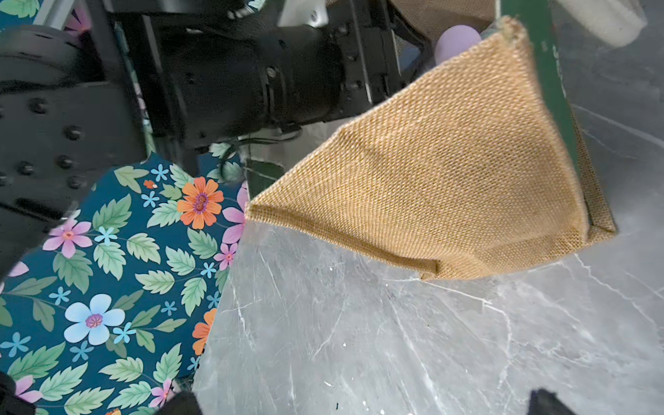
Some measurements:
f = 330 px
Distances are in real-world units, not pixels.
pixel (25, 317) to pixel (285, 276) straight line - 0.43 m
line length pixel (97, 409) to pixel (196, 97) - 0.75 m
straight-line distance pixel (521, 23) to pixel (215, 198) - 0.72 m
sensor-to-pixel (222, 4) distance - 0.15 m
